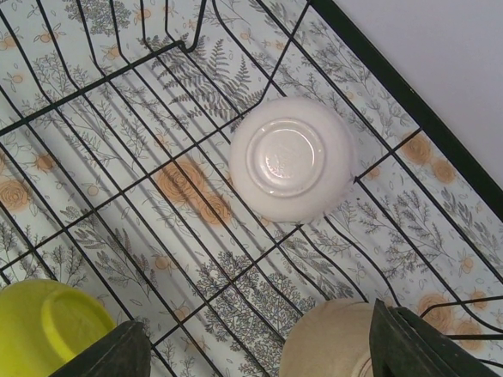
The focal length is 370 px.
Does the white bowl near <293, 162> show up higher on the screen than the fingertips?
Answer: Yes.
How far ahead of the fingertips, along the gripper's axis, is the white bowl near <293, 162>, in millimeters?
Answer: 197mm.
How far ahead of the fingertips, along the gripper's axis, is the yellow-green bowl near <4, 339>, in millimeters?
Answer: 59mm.
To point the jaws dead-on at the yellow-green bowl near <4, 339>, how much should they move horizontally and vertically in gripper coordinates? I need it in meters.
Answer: Left by 0.124m; down by 0.063m.
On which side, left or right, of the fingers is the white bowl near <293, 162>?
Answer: Right.
